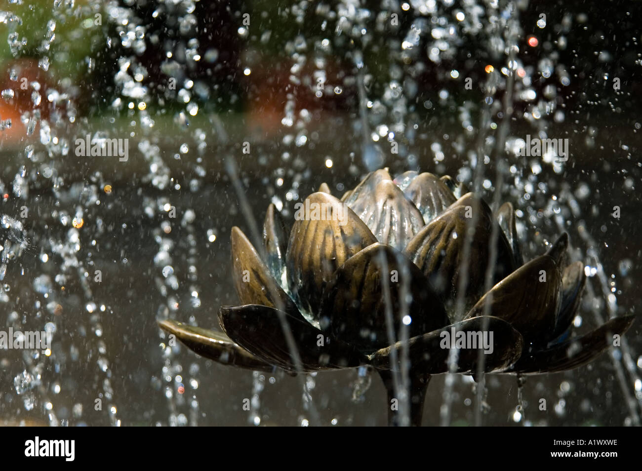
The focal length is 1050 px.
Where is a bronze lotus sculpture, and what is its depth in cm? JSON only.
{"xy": [400, 291], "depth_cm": 86.7}
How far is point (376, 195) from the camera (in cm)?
98.6
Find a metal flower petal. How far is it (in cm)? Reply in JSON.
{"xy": [468, 357], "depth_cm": 85.7}
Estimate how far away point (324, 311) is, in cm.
88.9
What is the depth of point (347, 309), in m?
0.874
